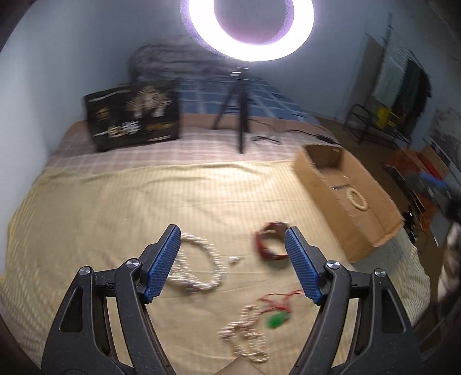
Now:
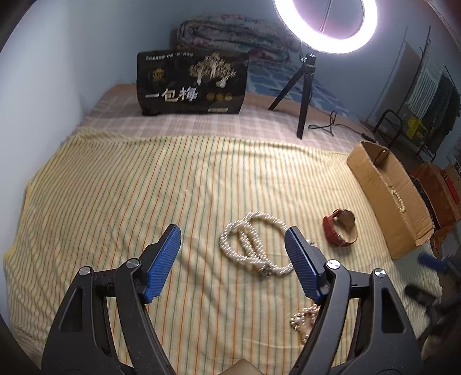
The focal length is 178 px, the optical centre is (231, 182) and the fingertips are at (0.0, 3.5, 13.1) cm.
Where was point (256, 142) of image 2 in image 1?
[190, 166]
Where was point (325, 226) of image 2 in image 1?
[254, 241]
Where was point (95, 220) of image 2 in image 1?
[61, 248]
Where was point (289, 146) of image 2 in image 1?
[225, 164]
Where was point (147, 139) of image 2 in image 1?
[96, 175]
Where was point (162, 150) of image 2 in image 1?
[107, 184]
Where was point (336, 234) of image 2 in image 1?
[263, 248]
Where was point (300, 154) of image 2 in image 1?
[236, 171]
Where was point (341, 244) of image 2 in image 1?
[273, 258]
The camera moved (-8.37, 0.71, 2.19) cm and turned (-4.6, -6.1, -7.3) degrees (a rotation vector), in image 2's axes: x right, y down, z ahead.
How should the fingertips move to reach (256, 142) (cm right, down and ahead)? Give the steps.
Same point in image 1: (190, 166)
Lens distortion: small
Without the rotation = (190, 166) rotated by (4.6, 6.1, 7.3) degrees = (212, 148)
Shift in x = 212 − 256 = -44 px
Pixels from centre = 212 − 231 = -19 px
Depth = (focal length × move right − pixels from centre × move ahead) / shift = (178 × (-8.37) − (-19) × 2.19) / (-44) = (-1489.86 − (-41.61)) / (-44) = -1448.25 / (-44) = 32.9 cm
Right of the camera ≈ 4.8 cm
Down from the camera ≈ -7.4 cm
Offset = (right, down, depth) − fingertips = (4.8, -7.4, 32.9) − (0.0, 3.5, 13.1) = (4.8, -10.9, 19.8) cm
Is that point where the fingertips would close? no
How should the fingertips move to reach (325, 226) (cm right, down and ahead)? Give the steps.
Same point in image 1: (254, 241)
Lens distortion: too large to triangulate
Depth by eye ≈ 22.5 cm
Right of the camera ≈ 13.6 cm
Down from the camera ≈ 6.4 cm
Offset = (right, down, depth) − fingertips = (13.6, 6.4, 22.5) − (0.0, 3.5, 13.1) = (13.6, 2.9, 9.4) cm
Is that point where the fingertips would close? no
